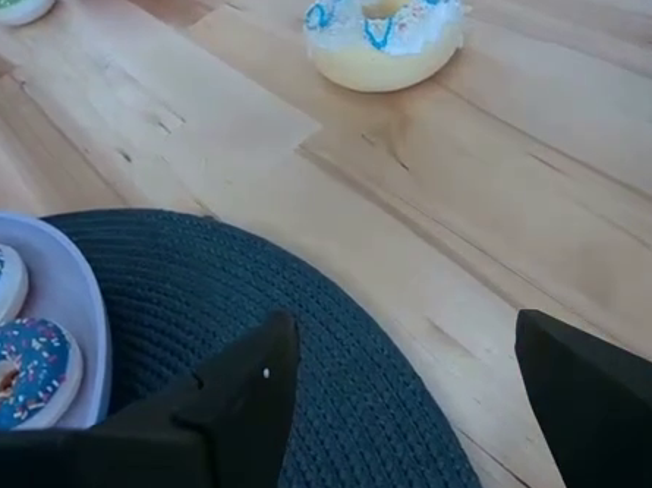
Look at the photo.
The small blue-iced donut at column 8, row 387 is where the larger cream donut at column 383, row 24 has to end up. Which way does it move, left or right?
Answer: left
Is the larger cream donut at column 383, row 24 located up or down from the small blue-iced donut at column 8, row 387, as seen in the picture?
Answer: up
